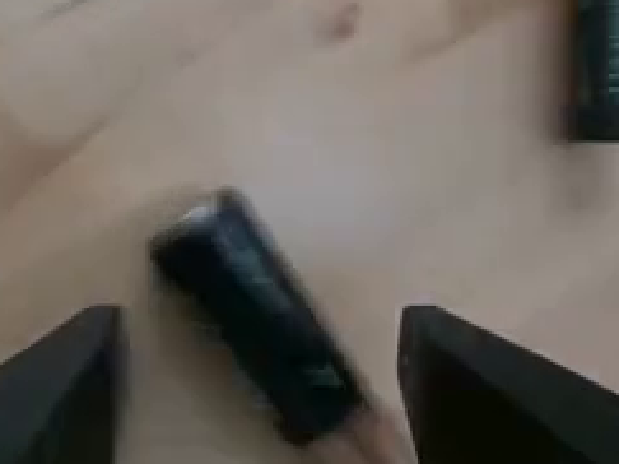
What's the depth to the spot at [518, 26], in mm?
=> 130
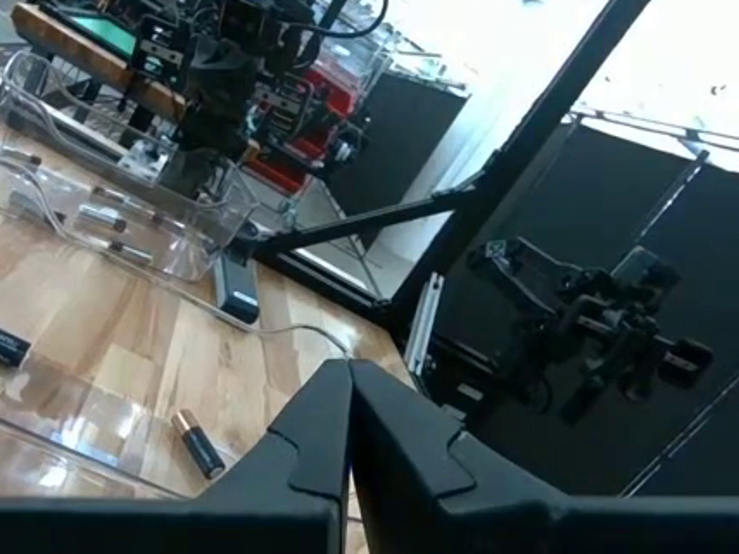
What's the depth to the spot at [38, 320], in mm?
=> 367
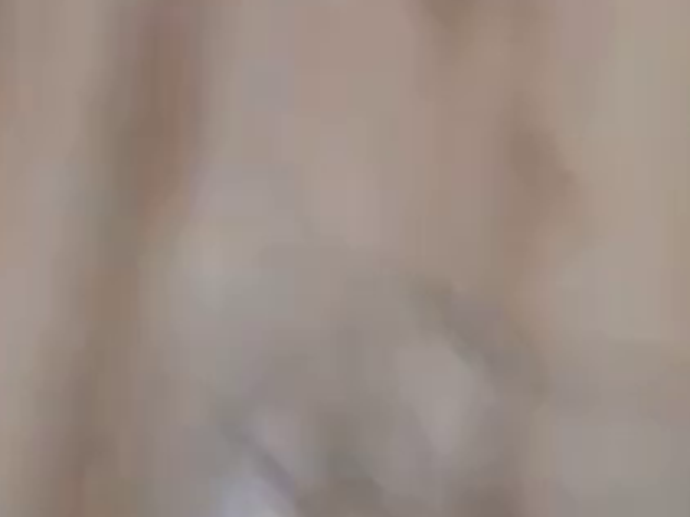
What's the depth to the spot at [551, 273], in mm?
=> 309
